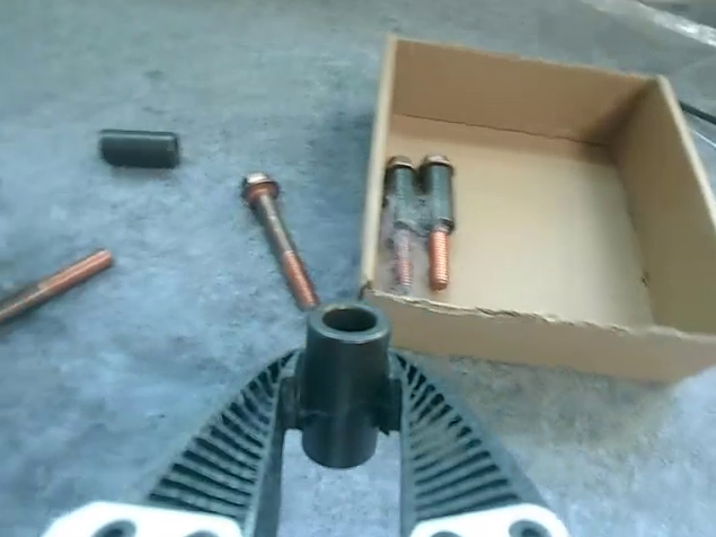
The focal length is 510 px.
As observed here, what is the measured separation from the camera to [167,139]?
257mm

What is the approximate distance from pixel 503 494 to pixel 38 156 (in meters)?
0.28

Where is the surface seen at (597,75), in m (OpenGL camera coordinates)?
(0.128, 0.103, -0.270)

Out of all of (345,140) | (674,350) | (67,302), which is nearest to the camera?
(674,350)

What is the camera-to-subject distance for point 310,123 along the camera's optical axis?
0.974 feet

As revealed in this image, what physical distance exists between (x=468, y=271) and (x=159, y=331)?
0.475ft

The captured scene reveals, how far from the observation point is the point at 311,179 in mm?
274

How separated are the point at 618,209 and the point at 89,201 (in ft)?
0.91

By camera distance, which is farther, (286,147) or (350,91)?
(350,91)

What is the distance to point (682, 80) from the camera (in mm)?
358

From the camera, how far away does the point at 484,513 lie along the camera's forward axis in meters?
0.07

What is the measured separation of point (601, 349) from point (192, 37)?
29.8 centimetres

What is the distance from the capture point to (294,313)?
0.23 metres

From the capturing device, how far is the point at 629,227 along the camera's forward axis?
27.6 centimetres

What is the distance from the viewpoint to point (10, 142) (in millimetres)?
266

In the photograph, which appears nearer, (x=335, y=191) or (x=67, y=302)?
(x=67, y=302)

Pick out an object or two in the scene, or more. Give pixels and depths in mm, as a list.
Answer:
- tan cardboard box [527,342]: 205 mm
- loose bolt [279,238]: 241 mm

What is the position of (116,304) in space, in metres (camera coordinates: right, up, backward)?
(-0.104, -0.015, -0.224)
